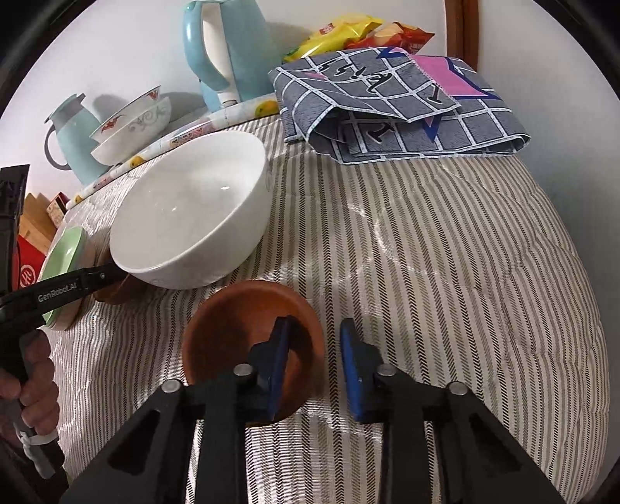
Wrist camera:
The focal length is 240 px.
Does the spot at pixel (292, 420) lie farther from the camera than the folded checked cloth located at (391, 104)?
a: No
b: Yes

a

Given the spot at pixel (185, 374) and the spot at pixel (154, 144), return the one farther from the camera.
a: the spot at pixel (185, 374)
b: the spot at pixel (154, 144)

b

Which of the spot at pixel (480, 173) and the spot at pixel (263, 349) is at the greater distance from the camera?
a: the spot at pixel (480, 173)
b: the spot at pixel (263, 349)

a

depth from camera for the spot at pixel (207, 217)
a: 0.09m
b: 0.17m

b

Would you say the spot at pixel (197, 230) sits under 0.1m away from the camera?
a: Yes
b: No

b

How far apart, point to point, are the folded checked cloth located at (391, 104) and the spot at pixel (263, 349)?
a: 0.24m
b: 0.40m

a

